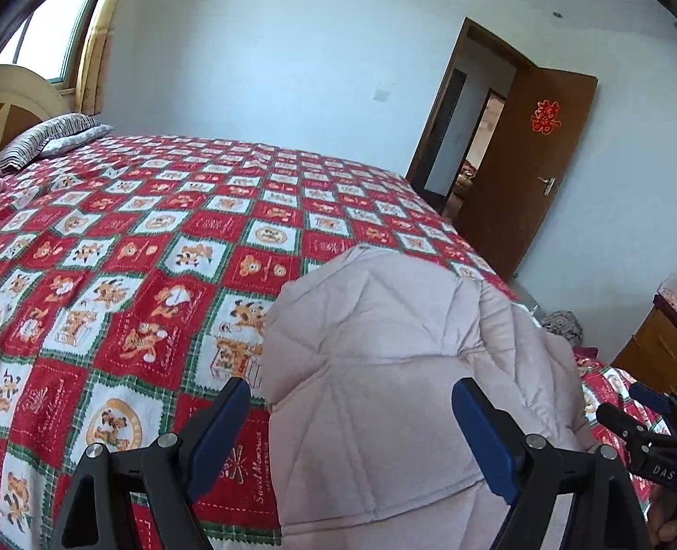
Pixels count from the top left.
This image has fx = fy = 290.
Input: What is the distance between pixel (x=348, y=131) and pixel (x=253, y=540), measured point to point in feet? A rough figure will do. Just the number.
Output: 7
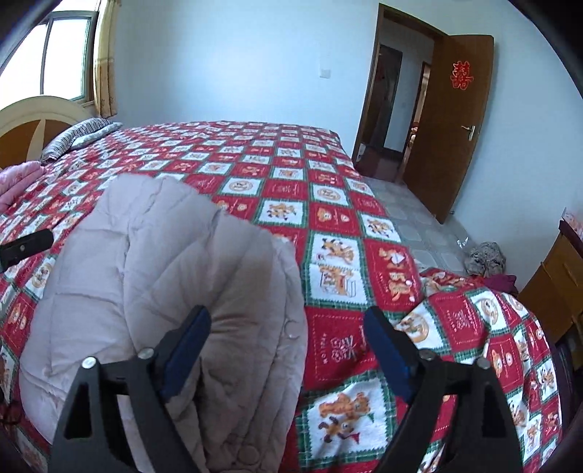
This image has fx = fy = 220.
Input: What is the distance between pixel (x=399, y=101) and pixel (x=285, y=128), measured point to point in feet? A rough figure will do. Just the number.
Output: 11
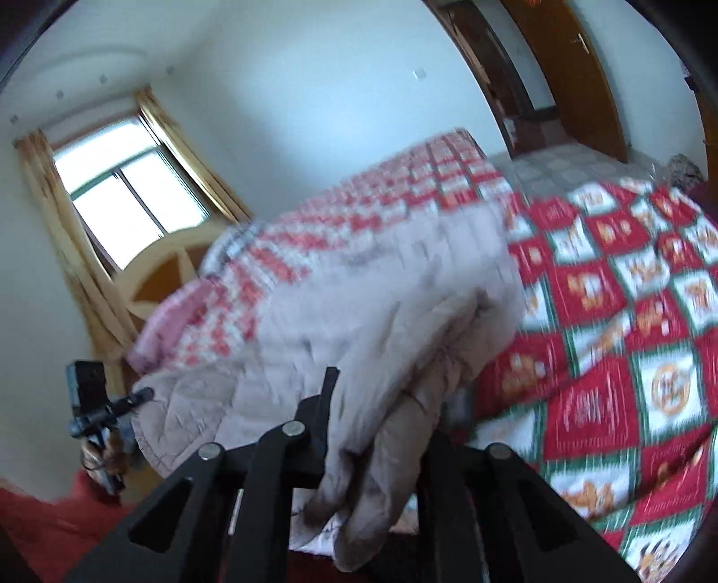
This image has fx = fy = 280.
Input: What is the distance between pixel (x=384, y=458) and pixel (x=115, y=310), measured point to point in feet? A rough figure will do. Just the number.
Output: 6
